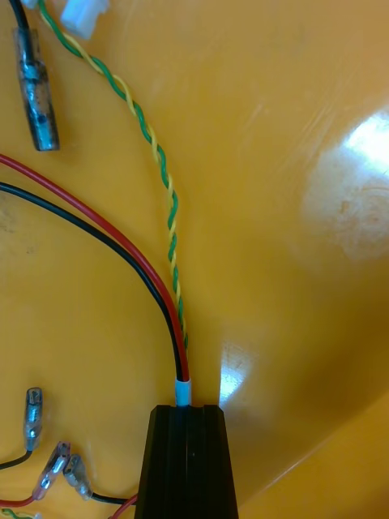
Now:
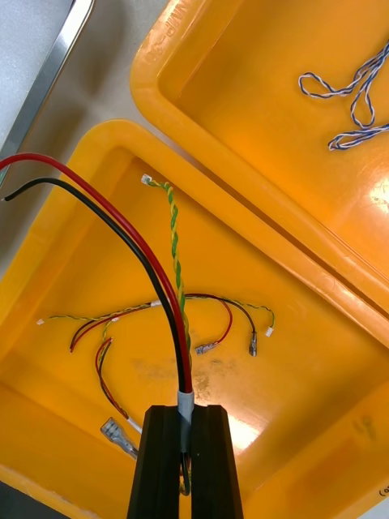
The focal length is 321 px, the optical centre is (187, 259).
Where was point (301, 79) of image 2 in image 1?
out of view
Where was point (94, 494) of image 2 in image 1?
out of view
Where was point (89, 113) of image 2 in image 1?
out of view
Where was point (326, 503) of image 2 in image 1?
out of view
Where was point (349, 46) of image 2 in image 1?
out of view
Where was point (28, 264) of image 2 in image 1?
out of view
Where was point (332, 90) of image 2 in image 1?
out of view
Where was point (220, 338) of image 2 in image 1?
out of view
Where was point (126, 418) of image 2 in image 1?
out of view
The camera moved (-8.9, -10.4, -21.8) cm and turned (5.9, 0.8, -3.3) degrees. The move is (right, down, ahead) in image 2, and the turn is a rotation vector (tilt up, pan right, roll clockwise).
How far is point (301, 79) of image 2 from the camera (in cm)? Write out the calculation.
Match in image 1: out of view, so can't triangulate
Depth by eye ~ 22.1 cm
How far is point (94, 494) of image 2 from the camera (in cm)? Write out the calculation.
Match in image 1: out of view, so can't triangulate
Depth by eye ~ 29.3 cm
